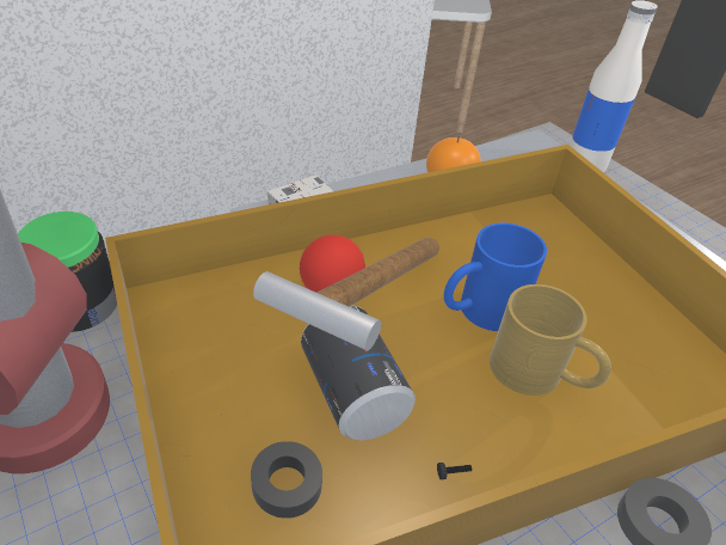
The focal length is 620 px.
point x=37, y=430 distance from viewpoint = 52.3 centimeters.
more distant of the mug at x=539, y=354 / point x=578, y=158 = Point x=578, y=158.
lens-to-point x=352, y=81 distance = 121.2 centimeters.
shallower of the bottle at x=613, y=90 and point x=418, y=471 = Point x=418, y=471.
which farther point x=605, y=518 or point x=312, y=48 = Point x=312, y=48.
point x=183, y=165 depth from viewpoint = 110.8 centimeters.
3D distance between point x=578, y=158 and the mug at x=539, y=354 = 34.3 centimeters.
